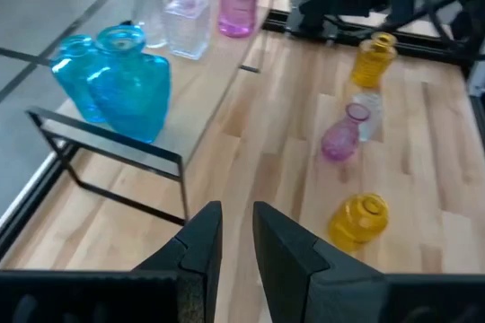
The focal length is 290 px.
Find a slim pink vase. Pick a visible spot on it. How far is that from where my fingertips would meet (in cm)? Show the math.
Where the fingertips would meet: pixel (241, 214), depth ≈ 11.0 cm
Slim pink vase: pixel (237, 13), depth ≈ 45.9 cm
Ahead = object depth - fingertip depth = 45.9 - 11.0 = 34.9 cm
Right of the fingertips ≈ 2.6 cm
Down from the fingertips ≈ -25.7 cm
Total distance = sqrt(ahead^2 + right^2 + down^2) = sqrt(34.9^2 + 2.6^2 + (-25.7)^2) = 43.4 cm
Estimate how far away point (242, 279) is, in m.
0.408
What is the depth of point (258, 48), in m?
0.714
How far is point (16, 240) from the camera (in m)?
0.432
